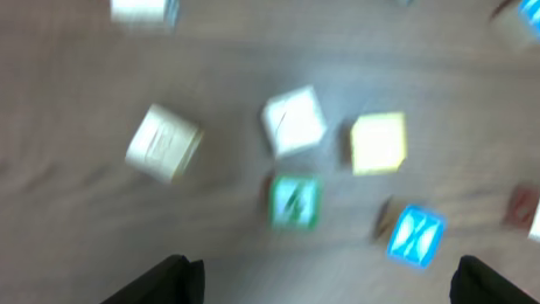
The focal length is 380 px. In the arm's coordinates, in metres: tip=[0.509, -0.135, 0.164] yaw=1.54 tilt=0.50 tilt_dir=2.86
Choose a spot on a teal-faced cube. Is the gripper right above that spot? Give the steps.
Teal-faced cube: pixel (295, 190)
Where the gripper would land: (280, 203)
Offset right in the picture ~ 0.010 m
Offset up in the picture ~ 0.009 m
Picture right, in the arm's axes = (cos(yaw), sin(yaw)) = (cos(1.54), sin(1.54)) = (0.031, 1.000)
Picture up, in the arm's axes = (-sin(yaw), cos(yaw)) = (-1.000, 0.031)
Move = offset right * picture right + offset up * picture up = 0.010 * (0.031, 1.000) + 0.009 * (-1.000, 0.031) = (-0.009, 0.010) m
Goal = tip + move = (0.509, -0.135) + (-0.009, 0.010) = (0.500, -0.125) m
Length of the move = sqrt((-0.009)**2 + 0.010**2) = 0.013 m
Lined up (within 0.02 m)? 0.013 < 0.02, so yes
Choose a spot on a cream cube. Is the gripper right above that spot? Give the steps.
Cream cube: pixel (166, 140)
Where the gripper would land: (280, 203)
Offset right in the picture ~ -0.068 m
Offset up in the picture ~ 0.038 m
Picture right, in the arm's axes = (cos(yaw), sin(yaw)) = (cos(1.54), sin(1.54)) = (0.031, 1.000)
Picture up, in the arm's axes = (-sin(yaw), cos(yaw)) = (-1.000, 0.031)
Move = offset right * picture right + offset up * picture up = -0.068 * (0.031, 1.000) + 0.038 * (-1.000, 0.031) = (-0.040, -0.067) m
Goal = tip + move = (0.509, -0.135) + (-0.040, -0.067) = (0.469, -0.202) m
Length of the move = sqrt((-0.040)**2 + (-0.067)**2) = 0.078 m
Lined up (within 0.02 m)? 0.078 >= 0.02, so no
